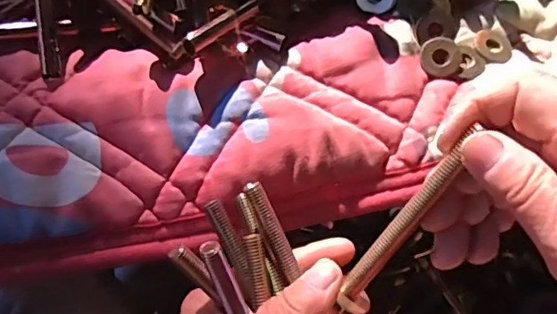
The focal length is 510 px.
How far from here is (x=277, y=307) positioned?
222mm

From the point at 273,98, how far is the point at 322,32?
2.36 inches

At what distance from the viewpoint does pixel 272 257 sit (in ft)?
0.805

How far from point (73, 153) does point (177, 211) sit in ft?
0.225

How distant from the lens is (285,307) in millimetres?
221

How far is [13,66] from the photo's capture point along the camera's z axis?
0.973ft

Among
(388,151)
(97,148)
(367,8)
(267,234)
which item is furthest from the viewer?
(367,8)

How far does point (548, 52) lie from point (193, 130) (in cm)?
23.2

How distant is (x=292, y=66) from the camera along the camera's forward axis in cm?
32.1

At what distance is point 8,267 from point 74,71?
12.4cm

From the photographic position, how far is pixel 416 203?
0.232 metres

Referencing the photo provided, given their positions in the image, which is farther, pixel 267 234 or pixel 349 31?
pixel 349 31

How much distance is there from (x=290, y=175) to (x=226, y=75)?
0.238 feet

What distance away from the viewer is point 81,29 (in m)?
0.316

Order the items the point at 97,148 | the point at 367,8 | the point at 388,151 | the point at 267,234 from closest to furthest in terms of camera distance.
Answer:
the point at 267,234 → the point at 97,148 → the point at 388,151 → the point at 367,8

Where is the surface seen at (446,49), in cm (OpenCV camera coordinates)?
(10.3, -6.7, 33.8)

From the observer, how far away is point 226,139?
302mm

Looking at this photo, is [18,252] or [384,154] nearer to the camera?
[18,252]

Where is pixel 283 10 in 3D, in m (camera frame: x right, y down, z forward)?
(0.002, -0.097, 0.344)

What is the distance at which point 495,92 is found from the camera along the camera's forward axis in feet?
0.697

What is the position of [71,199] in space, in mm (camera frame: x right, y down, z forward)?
(-113, 23, 266)

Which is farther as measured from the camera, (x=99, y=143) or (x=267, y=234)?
(x=99, y=143)

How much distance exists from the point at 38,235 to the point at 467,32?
11.53 inches
